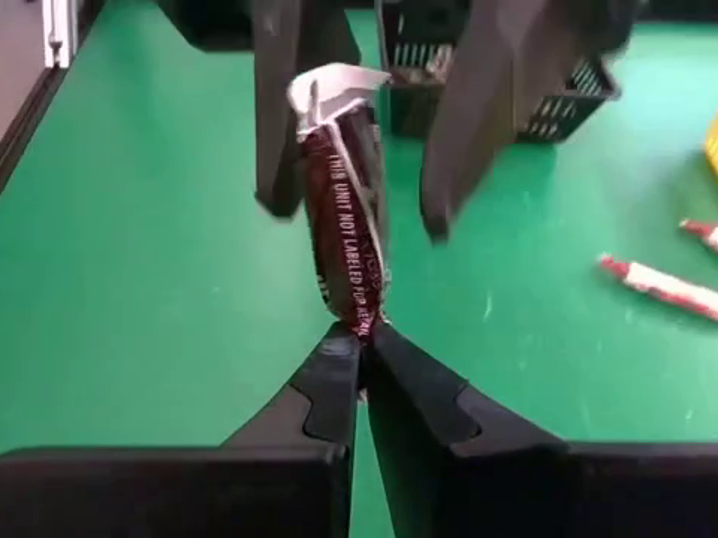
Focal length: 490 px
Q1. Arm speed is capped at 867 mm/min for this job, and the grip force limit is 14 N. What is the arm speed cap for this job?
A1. 867 mm/min

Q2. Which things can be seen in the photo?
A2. a wrapped candy, gripper fingers, a black basket, two red-and-white markers, a yellow object, a green table

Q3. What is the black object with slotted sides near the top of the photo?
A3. a plastic basket

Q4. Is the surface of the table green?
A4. yes, it is

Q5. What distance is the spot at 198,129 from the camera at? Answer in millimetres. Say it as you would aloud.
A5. Three hundred fifty-two millimetres

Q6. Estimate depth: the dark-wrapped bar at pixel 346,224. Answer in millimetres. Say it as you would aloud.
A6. One hundred two millimetres

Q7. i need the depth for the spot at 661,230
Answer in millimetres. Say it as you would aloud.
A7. Three hundred thirty millimetres

